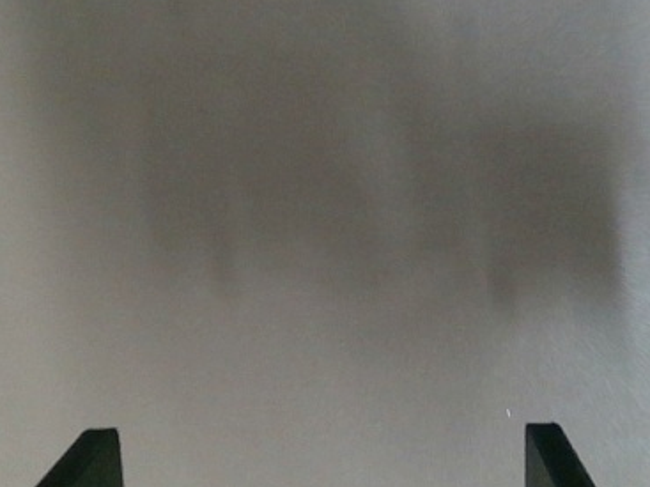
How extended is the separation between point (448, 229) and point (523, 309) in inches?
1.34

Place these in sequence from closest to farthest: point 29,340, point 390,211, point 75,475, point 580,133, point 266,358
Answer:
point 75,475 < point 580,133 < point 390,211 < point 266,358 < point 29,340

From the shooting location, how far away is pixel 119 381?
262 millimetres

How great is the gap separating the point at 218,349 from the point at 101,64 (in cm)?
11.0

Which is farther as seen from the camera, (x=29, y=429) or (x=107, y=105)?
(x=29, y=429)

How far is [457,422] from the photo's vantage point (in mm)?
225

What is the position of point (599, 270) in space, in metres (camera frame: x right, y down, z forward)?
(0.084, 0.008, 0.205)

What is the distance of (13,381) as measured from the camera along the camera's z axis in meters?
0.276

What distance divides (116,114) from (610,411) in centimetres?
19.3

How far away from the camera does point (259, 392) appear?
24.5 cm

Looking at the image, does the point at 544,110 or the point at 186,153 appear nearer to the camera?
the point at 544,110

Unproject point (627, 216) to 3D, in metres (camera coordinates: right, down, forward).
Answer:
(0.091, -0.008, 0.200)

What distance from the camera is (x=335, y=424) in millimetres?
239

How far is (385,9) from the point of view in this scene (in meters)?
0.212

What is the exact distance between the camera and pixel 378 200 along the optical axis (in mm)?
223

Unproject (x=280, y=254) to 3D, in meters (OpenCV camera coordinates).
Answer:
(-0.015, 0.003, 0.235)

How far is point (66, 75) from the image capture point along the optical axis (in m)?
0.250

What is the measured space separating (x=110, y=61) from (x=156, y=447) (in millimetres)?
141

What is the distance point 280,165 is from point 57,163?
0.286 feet

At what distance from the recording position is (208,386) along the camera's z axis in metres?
0.251

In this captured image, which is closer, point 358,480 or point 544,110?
point 544,110

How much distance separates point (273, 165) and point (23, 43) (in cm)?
10.7

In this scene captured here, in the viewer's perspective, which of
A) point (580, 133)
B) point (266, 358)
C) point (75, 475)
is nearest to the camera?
point (75, 475)
